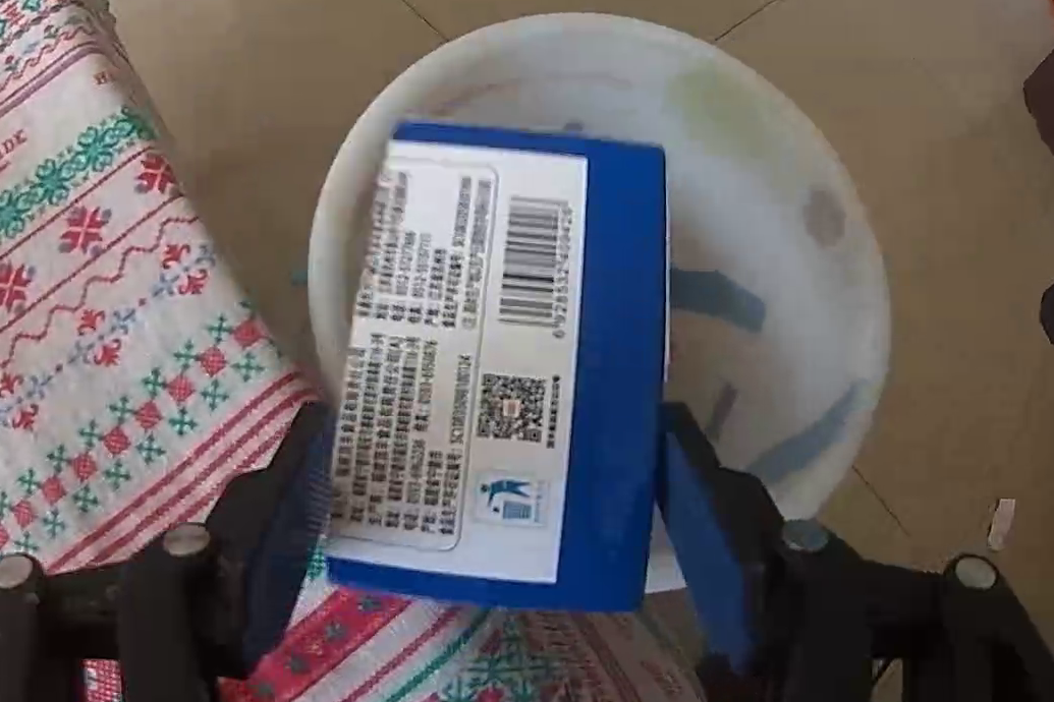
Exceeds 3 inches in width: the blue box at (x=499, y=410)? no
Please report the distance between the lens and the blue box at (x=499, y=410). Roughly 3.9 inches.
